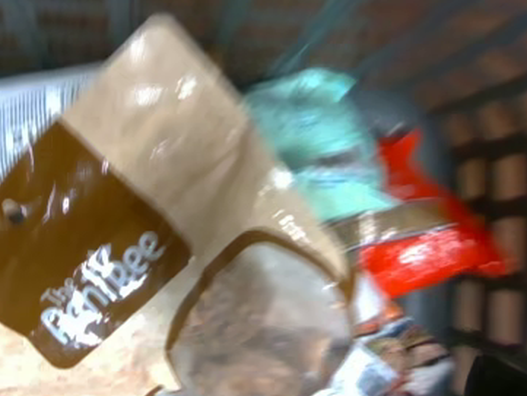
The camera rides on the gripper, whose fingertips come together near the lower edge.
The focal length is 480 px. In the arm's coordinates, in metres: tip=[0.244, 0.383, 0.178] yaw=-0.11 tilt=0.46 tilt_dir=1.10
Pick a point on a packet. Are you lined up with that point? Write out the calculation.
Packet: pixel (132, 294)
Where the gripper would land: (167, 302)
Offset right in the picture: about -0.012 m
Offset up in the picture: about 0.003 m
Picture right, in the arm's axes = (cos(yaw), sin(yaw)) = (cos(-0.11), sin(-0.11)) = (0.994, -0.110)
Picture up, in the arm's axes = (-sin(yaw), cos(yaw)) = (0.110, 0.994)
Move = offset right * picture right + offset up * picture up = -0.012 * (0.994, -0.110) + 0.003 * (0.110, 0.994) = (-0.012, 0.004) m
Target = tip + move = (0.244, 0.383) + (-0.012, 0.004) = (0.232, 0.387) m
Length of the move = sqrt((-0.012)^2 + 0.004^2) = 0.013 m
Lined up (within 0.02 m)? 0.013 < 0.02, so yes
